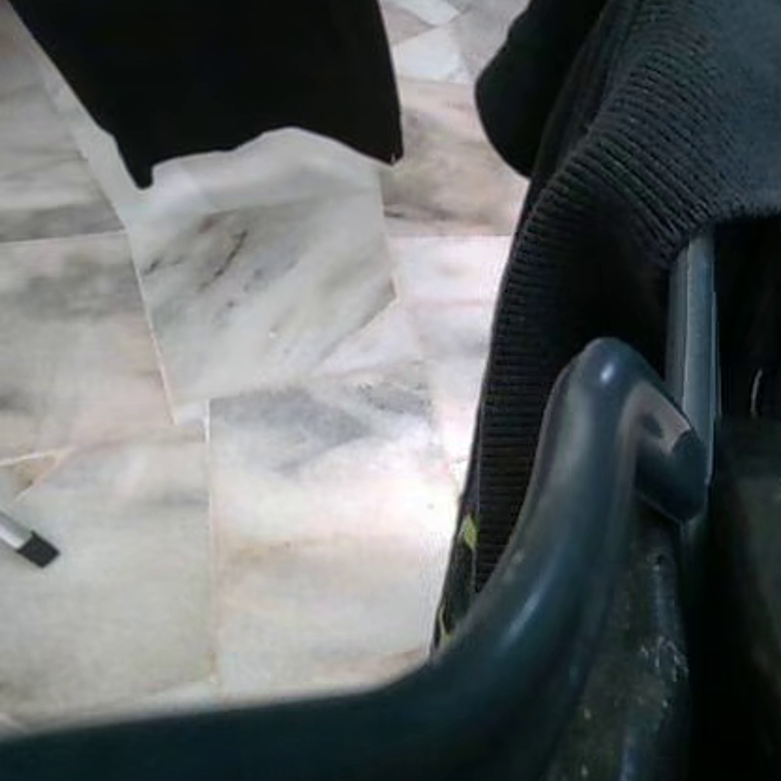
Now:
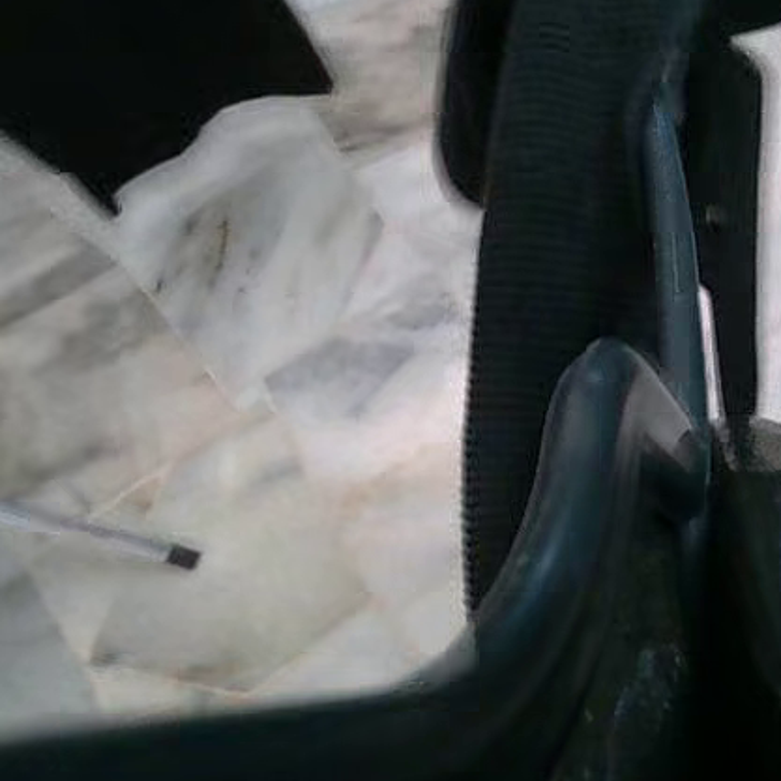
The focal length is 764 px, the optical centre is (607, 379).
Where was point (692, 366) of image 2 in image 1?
on the gripper
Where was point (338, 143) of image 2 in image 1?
[385, 205]
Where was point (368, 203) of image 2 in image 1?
[388, 270]
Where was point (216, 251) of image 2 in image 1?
[222, 258]
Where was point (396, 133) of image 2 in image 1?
[442, 219]
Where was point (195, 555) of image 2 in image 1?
[53, 554]
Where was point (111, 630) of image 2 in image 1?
out of view
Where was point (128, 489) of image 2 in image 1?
[16, 458]
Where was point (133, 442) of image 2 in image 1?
[47, 411]
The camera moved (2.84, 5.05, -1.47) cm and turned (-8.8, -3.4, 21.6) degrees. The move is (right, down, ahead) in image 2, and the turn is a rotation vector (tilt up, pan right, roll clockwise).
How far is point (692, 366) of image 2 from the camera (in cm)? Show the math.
Match in image 1: it moves with the camera, so can't triangulate
Depth by eye ≈ 10.3 cm
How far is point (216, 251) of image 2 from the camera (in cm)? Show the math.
Match in image 1: (222, 258)
Lens distortion: small
Without the rotation = (222, 258) rotated by (8.8, 3.4, -21.6) degrees = (230, 286)
Shift in y = 286 − 251 = 35 px
Pixels from centre = 286 − 379 = -93 px
Depth = (focal length × move down − pixels from centre × move ahead) ÷ shift = (764 × 5.05 − (-93) × (-1.47)) ÷ 35 = (3858.2 − 136.71) ÷ 35 = 3721.49 ÷ 35 = 106.3 cm
